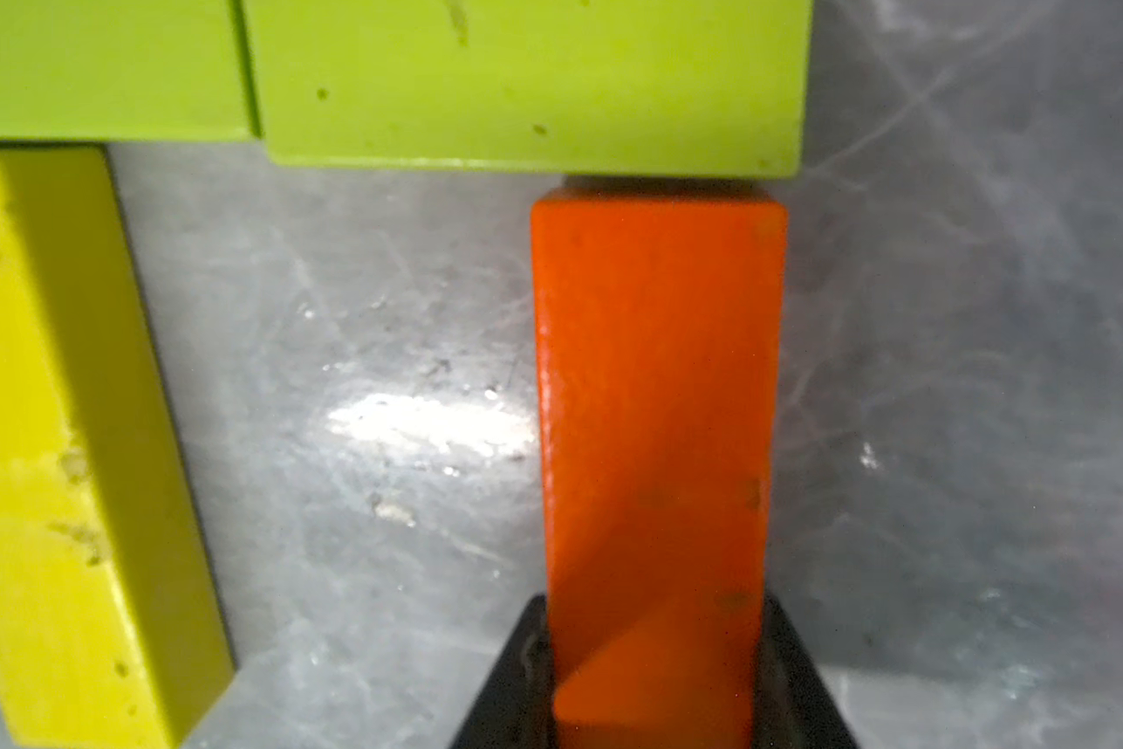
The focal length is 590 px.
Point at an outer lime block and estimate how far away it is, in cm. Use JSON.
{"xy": [524, 5], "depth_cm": 6.1}
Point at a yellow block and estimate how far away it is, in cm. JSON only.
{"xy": [26, 444], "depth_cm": 8.1}
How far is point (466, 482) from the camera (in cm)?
9.4
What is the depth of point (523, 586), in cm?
9.8
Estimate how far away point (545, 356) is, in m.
0.069
